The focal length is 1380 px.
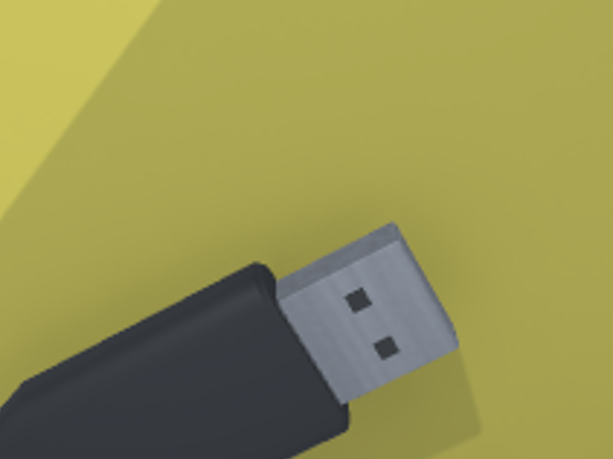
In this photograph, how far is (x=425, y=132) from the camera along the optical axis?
120mm

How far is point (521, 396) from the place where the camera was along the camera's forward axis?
0.131m

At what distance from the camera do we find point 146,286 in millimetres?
125

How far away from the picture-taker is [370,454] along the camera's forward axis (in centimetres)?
13.3

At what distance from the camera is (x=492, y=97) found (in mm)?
119

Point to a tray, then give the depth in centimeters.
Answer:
[137,65], 11.7 centimeters

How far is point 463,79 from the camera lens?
0.119 meters

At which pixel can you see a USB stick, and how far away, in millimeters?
(210, 390), 121 millimeters

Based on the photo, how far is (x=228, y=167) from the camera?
0.396 feet
